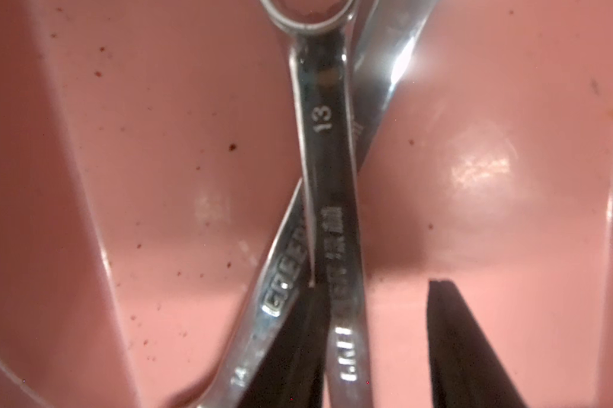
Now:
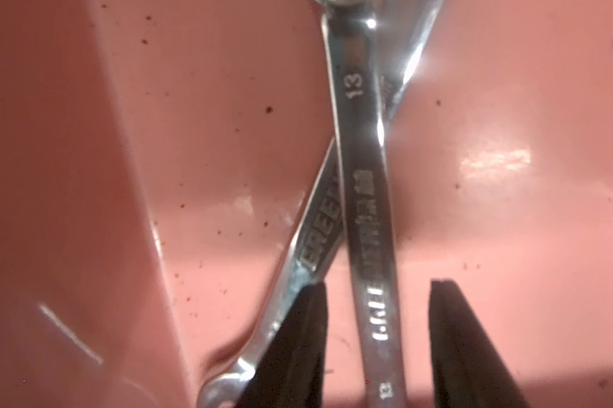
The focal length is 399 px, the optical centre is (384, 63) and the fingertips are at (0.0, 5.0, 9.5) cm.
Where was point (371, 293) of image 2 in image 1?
[339, 333]
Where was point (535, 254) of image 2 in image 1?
[510, 296]
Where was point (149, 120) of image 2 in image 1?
[102, 156]
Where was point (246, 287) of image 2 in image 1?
[208, 330]
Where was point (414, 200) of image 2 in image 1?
[385, 240]
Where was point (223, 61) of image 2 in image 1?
[183, 95]
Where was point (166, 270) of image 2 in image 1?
[122, 313]
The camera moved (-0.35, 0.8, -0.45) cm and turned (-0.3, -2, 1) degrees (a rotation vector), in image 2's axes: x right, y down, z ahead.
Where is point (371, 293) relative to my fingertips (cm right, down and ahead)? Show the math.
Match in image 1: (339, 333)
Lens distortion: small
Corrected for the turn = (339, 333) rotated by (0.3, 2, -1) degrees = (358, 330)
Disparity in y = 330 - 293 = 37 px
Pixels from centre = 330 - 63 = 267 px
Depth = (focal length · move down - pixels from centre · move ahead) / disparity = (399 · 0.8 - 267 · (-0.45)) / 37 = (319.2 - (-120.15)) / 37 = 439.35 / 37 = 11.9 cm
Right of the camera ≈ -0.4 cm
Down from the camera ≈ 6.4 cm
Offset = (right, down, depth) - fingertips = (-0.4, 6.4, 11.9) - (0.0, 5.0, 9.5) = (-0.4, 1.4, 2.4) cm
Between the fingers? no
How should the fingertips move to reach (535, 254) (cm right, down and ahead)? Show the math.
Match in image 1: (510, 296)
Lens distortion: small
Corrected for the turn = (510, 296) rotated by (0.3, 2, -1) degrees = (529, 294)
Disparity in y = 294 - 254 = 40 px
Pixels from centre = 294 - 63 = 231 px
Depth = (focal length · move down - pixels from centre · move ahead) / disparity = (399 · 0.8 - 231 · (-0.45)) / 40 = (319.2 - (-103.95)) / 40 = 423.15 / 40 = 10.6 cm
Right of the camera ≈ 4.0 cm
Down from the camera ≈ 4.8 cm
Offset = (right, down, depth) - fingertips = (4.0, 4.8, 10.6) - (0.0, 5.0, 9.5) = (4.0, -0.2, 1.1) cm
Between the fingers? maybe
